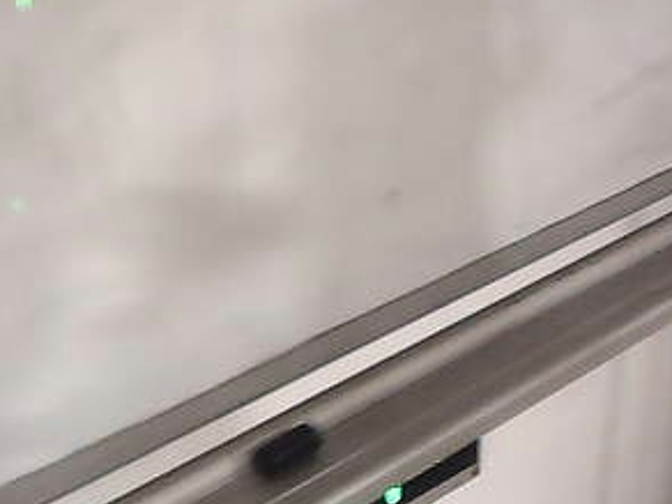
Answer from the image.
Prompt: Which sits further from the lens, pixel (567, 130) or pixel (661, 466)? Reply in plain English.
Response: Pixel (661, 466) lies farther out.

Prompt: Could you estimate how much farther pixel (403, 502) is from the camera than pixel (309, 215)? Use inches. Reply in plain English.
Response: Roughly 27.9 in.

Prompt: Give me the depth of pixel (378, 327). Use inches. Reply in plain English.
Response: It's 21.6 in away.

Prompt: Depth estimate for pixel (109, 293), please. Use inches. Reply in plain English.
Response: Maybe 16.6 in.

